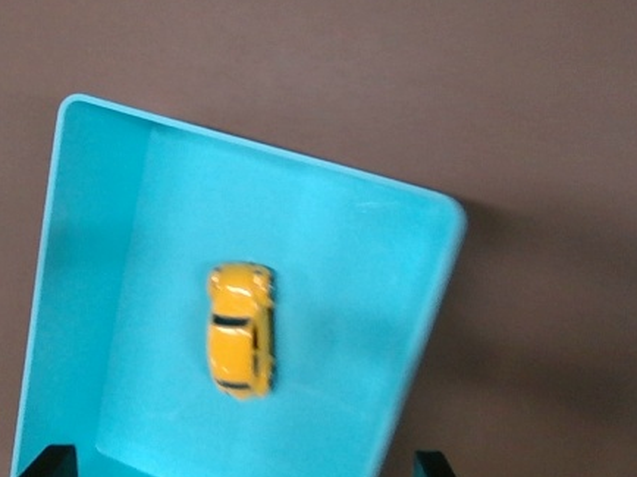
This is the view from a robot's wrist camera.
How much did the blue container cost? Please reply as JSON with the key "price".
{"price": "cannot tell from the photo"}

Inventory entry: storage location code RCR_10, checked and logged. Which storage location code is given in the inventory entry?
The storage location code is RCR_10.

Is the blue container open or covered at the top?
The blue container is open at the top.

Find the distance between the spot at (x=103, y=339) and the camera. (in inches)
18.0 inches

does the bin @ (x=395, y=395) sit further than 20 inches away from the lens
Write 1 for yes and 0 for no.
0

Which is more close to camera, the spot at (x=332, y=21) or the spot at (x=159, y=374)?
the spot at (x=332, y=21)

Give me the depth of the spot at (x=84, y=75). (in inches)
17.2 inches

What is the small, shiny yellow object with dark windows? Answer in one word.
Car

